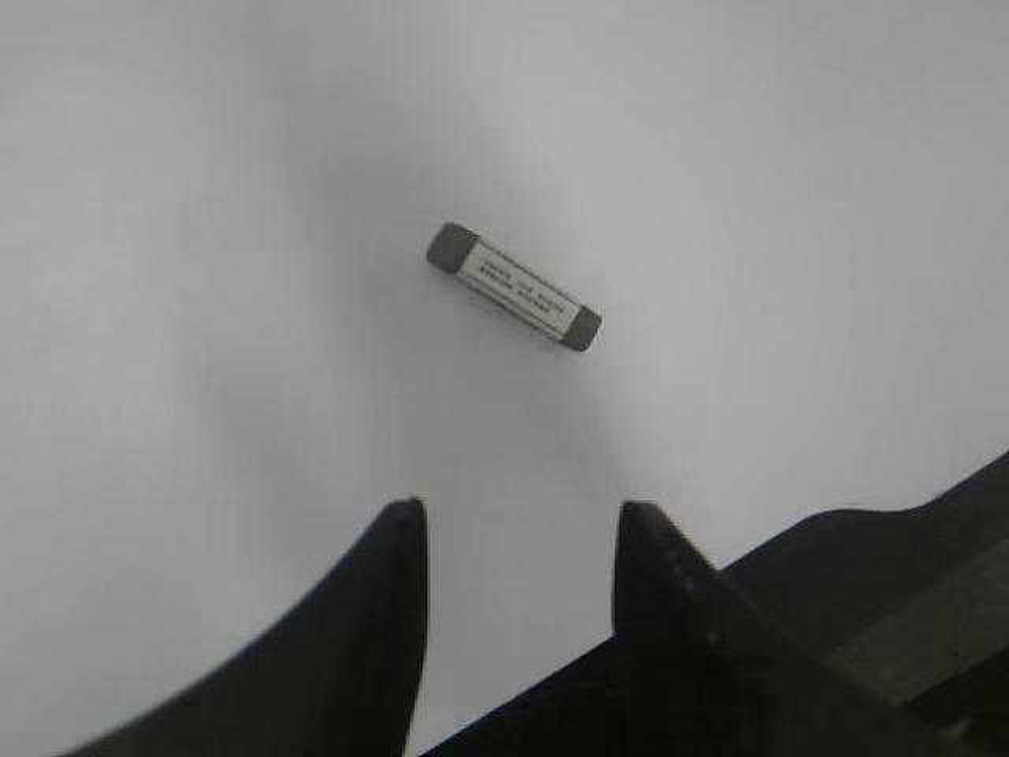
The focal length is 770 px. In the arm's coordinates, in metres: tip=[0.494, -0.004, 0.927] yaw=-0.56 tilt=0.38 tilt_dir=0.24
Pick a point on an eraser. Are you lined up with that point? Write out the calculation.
Eraser: at (457, 251)
Spot straight below the gripper: (393, 396)
Gap right in the image ≈ 0.022 m
Gap up in the image ≈ 0.050 m
Image right, in the arm's axes = (cos(yaw), sin(yaw)) = (cos(-0.56), sin(-0.56)) = (0.847, -0.531)
Image up, in the arm's axes = (-sin(yaw), cos(yaw)) = (0.531, 0.847)
Move = gap right × image right + gap up × image up = 0.022 × (0.847, -0.531) + 0.050 × (0.531, 0.847) = (0.045, 0.031) m
New position = tip + move = (0.494, -0.004) + (0.045, 0.031) = (0.539, 0.027) m
Distance to move = √(0.045² + 0.031²) = 0.055 m
Lined up (within 0.02 m)? 0.055 ≥ 0.02, so no
